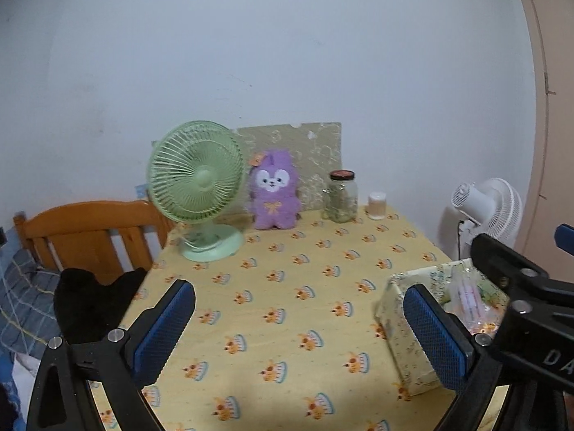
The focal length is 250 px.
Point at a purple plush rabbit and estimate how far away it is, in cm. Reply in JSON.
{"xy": [272, 189], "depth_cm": 68.2}
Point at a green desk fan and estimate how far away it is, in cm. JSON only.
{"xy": [195, 178], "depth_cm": 45.6}
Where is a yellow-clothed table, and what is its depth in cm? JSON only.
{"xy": [287, 293], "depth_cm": 46.1}
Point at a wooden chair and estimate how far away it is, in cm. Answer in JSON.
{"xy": [86, 231], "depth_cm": 70.5}
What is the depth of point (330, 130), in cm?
73.9
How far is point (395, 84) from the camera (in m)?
0.698
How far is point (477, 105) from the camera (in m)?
0.745
